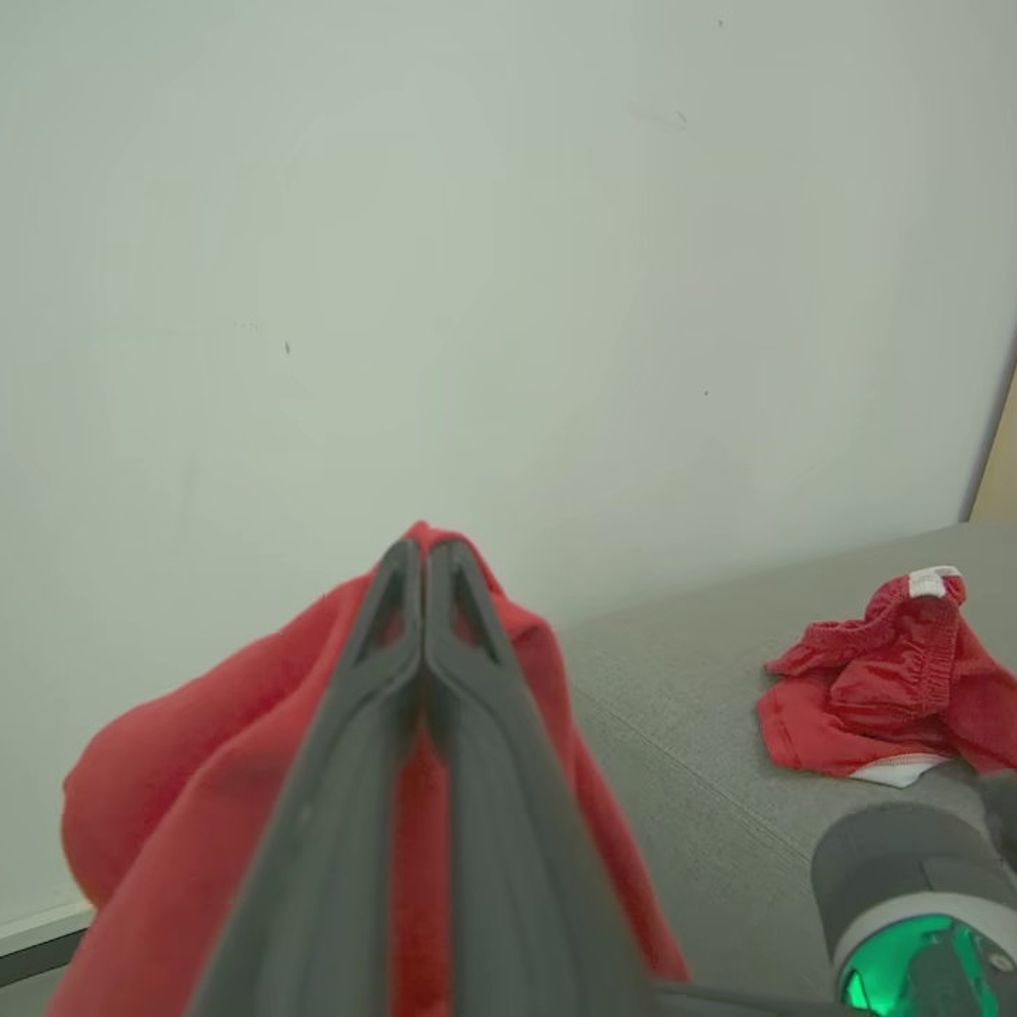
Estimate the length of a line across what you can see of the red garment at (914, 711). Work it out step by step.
True span ≈ 13.8 cm
Endpoints: (811, 770), (997, 665)
Span in pixels = √((997 - 811)² + (770 - 665)²) = 214 px
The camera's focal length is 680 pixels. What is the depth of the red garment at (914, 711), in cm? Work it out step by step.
Depth = focal length × true span / span in pixels = 680 × 13.8 / 214 = 43.9 cm
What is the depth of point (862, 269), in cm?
94.7
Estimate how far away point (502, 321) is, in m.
0.692
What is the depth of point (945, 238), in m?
1.027
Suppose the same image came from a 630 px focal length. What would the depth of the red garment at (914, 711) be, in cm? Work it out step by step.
Depth = focal length × true span / span in pixels = 630 × 13.8 / 214 = 40.6 cm
